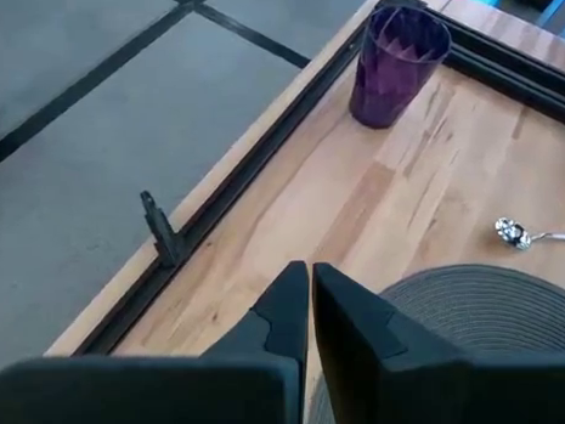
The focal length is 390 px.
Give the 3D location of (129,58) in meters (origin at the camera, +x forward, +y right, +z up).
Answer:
(1.645, -0.645, 0.645)

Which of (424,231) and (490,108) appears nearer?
(424,231)

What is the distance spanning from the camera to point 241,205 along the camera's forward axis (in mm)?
411

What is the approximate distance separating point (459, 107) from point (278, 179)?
10.78 inches

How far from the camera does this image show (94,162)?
1386mm

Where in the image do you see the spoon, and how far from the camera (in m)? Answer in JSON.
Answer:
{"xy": [551, 237], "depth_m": 0.438}

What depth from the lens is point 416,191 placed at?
0.447 m

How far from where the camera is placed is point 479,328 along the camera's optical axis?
0.376m

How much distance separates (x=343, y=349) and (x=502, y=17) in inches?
28.86

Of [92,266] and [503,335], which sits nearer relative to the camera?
[503,335]

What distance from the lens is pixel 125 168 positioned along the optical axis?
1389 mm

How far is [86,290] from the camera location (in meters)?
1.173

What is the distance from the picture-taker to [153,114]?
1.517 metres

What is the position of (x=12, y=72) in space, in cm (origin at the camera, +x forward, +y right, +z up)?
(153.9, -107.2, 55.5)

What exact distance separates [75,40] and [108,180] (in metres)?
0.745

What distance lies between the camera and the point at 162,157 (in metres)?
1.425

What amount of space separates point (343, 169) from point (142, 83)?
1.386m

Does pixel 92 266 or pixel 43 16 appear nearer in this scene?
pixel 92 266
